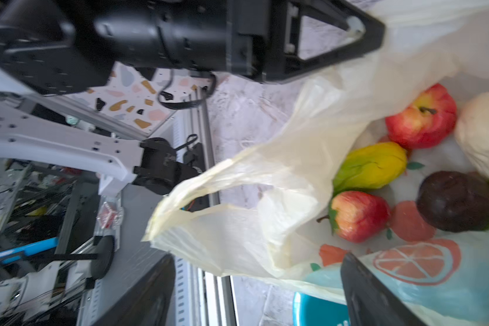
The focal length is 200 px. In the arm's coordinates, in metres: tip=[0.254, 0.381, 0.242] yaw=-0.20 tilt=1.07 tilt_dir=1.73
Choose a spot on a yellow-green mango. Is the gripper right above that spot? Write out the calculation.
Yellow-green mango: at (371, 165)
Where the gripper would land: (326, 263)
Gap right in the picture ≈ 0.057 m
Gap up in the picture ≈ 0.096 m
Picture right, in the arm's axes = (cos(yaw), sin(yaw)) = (cos(-0.20), sin(-0.20)) = (0.980, -0.199)
Picture up, in the arm's axes = (-sin(yaw), cos(yaw)) = (0.199, 0.980)
Move = gap right · picture right + gap up · picture up = 0.057 · (0.980, -0.199) + 0.096 · (0.199, 0.980) = (0.075, 0.083) m
New position = tip + move = (0.254, 0.381) + (0.075, 0.083) = (0.329, 0.464) m
Distance to move = √(0.075² + 0.083²) = 0.112 m
Lined up (within 0.02 m)? 0.112 ≥ 0.02, so no
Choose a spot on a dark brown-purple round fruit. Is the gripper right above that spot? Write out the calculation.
Dark brown-purple round fruit: at (456, 200)
Where the gripper would land: (326, 263)
Gap right in the picture ≈ 0.116 m
Gap up in the picture ≈ 0.046 m
Picture right, in the arm's axes = (cos(yaw), sin(yaw)) = (cos(-0.20), sin(-0.20)) = (0.980, -0.199)
Picture up, in the arm's axes = (-sin(yaw), cos(yaw)) = (0.199, 0.980)
Move = gap right · picture right + gap up · picture up = 0.116 · (0.980, -0.199) + 0.046 · (0.199, 0.980) = (0.123, 0.022) m
New position = tip + move = (0.254, 0.381) + (0.123, 0.022) = (0.377, 0.403) m
Distance to move = √(0.123² + 0.022²) = 0.125 m
Lined up (within 0.02 m)? 0.125 ≥ 0.02, so no
